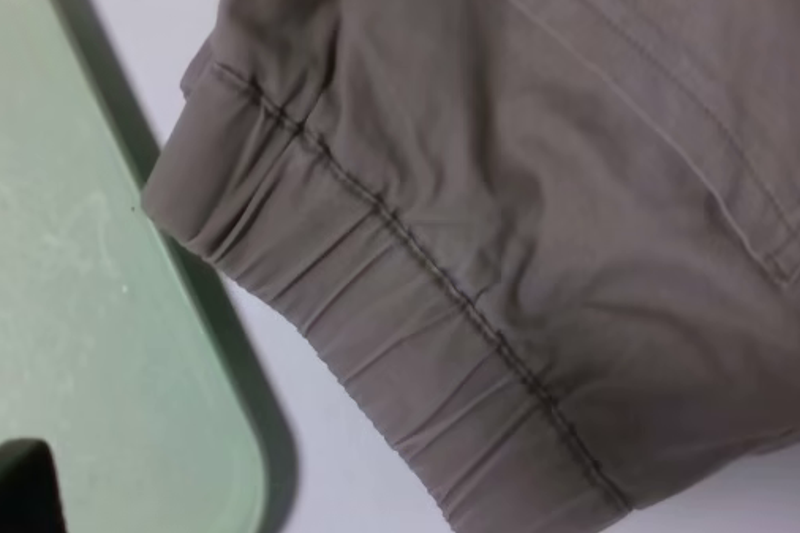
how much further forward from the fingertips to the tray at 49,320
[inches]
Still 6.1 inches.
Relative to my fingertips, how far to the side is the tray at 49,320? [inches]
Close to 4.3 inches left.
